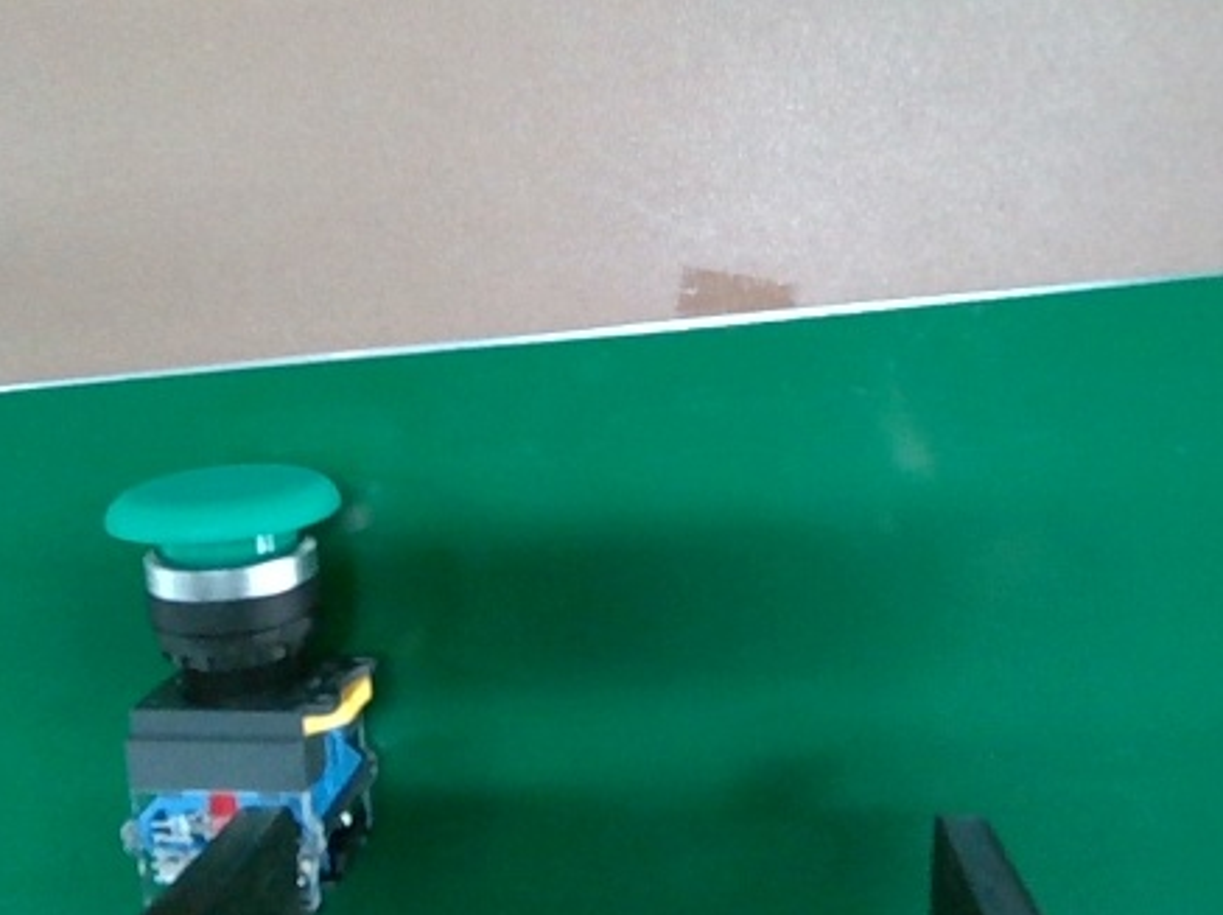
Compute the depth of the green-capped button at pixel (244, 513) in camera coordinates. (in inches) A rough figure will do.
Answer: That's 8 inches.
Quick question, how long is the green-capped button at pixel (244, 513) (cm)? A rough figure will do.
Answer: It's about 4 centimetres long.
